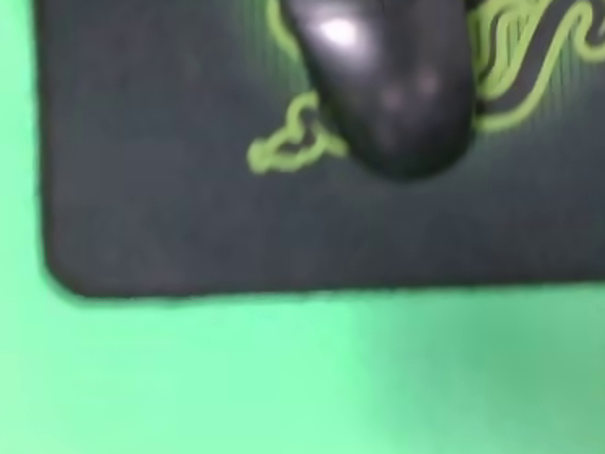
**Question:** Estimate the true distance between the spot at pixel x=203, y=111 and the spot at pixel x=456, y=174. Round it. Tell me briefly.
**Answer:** roughly 9 cm

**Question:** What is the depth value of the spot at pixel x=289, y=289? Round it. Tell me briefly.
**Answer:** Estimated at 35 cm.

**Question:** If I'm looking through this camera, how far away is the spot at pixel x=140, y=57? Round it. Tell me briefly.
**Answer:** Estimated at 33 cm.

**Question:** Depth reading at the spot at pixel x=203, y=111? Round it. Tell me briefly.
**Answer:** Depth: 34 cm.

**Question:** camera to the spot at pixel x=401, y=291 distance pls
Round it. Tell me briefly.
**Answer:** The depth is 35 cm.

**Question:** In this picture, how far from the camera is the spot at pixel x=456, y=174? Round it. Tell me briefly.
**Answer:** About 35 cm from the camera.

